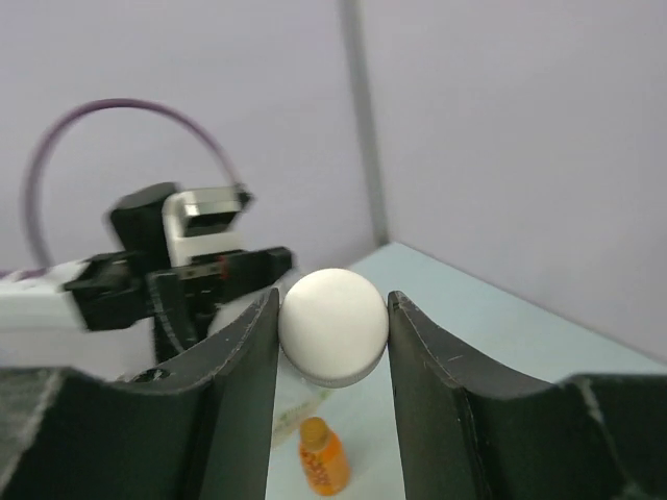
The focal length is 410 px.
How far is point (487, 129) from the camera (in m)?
0.756
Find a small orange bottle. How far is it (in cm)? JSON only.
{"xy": [325, 464], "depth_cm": 54.6}
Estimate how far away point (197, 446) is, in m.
0.062
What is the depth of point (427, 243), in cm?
104.9
